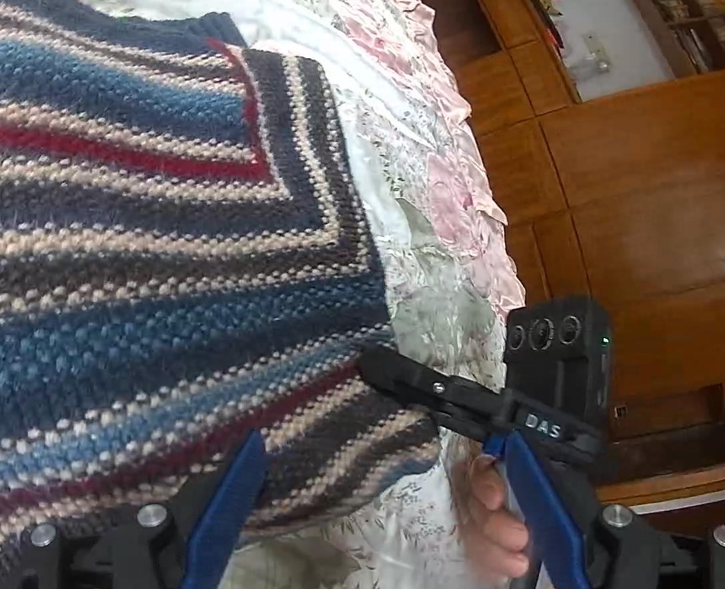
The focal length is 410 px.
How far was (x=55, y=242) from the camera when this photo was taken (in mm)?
101

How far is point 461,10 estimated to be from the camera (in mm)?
1444

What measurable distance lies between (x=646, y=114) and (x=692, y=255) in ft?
1.724

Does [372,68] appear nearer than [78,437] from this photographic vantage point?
No

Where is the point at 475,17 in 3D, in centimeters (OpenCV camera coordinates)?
(45.7, -120.2, 141.5)

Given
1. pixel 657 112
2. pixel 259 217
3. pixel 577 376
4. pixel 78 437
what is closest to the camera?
pixel 78 437

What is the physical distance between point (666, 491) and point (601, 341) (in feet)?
10.877

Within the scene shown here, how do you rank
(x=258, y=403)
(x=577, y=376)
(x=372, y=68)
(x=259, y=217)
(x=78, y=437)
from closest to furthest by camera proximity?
1. (x=78, y=437)
2. (x=258, y=403)
3. (x=259, y=217)
4. (x=577, y=376)
5. (x=372, y=68)

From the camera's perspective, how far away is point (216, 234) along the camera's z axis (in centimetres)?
15.8

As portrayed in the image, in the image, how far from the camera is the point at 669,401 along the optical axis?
1.301 m

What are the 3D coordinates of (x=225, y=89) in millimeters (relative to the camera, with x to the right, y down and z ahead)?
(-69, -103, 177)

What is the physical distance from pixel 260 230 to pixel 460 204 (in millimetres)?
335

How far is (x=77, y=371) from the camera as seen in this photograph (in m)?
0.098

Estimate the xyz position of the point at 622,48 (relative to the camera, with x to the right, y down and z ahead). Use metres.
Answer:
(1.296, -1.319, 1.511)

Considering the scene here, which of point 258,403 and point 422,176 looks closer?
point 258,403

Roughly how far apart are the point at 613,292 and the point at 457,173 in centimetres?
110.1

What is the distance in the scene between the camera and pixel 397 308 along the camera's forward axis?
29.4 centimetres

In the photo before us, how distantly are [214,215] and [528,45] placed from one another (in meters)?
1.648

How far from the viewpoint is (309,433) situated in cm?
16.5

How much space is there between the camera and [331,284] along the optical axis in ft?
0.665

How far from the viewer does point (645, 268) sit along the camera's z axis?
1.179 m

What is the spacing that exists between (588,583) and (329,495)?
0.127 metres
